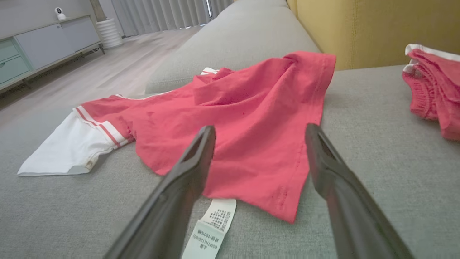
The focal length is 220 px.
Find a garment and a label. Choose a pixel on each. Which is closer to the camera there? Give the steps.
Garment: pixel (267, 121), depth ≈ 25.9 cm
Label: pixel (213, 225), depth ≈ 18.2 cm
Compare the depths: 18.2 < 25.9
Closer to the camera: label
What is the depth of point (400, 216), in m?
0.17
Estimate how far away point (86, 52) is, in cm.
296.2
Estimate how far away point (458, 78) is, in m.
0.21
